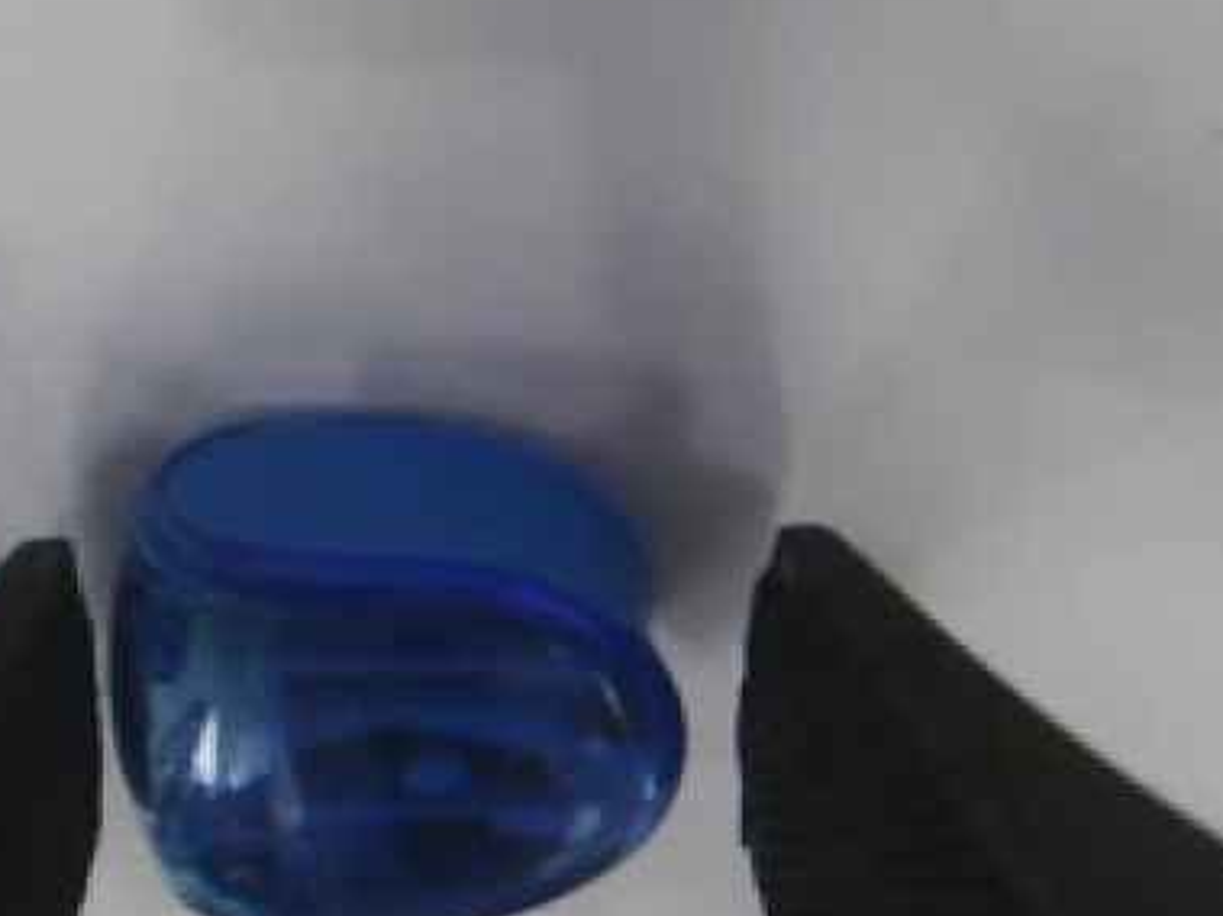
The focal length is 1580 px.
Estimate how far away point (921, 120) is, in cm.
10.7
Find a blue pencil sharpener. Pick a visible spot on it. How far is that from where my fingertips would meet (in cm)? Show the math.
Where the fingertips would meet: pixel (411, 580), depth ~ 12.1 cm
Blue pencil sharpener: pixel (401, 720), depth ~ 10.1 cm
Forward = object depth - fingertip depth = 10.1 - 12.1 = -2.0 cm
Right of the fingertips ~ 0.0 cm
Down from the fingertips ~ 0.5 cm
Straight-line distance = sqrt(forward**2 + right**2 + down**2) = sqrt((-2.0)**2 + 0.0**2 + 0.5**2) = 2.1 cm
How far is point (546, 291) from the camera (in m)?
0.113
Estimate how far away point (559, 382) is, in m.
0.116
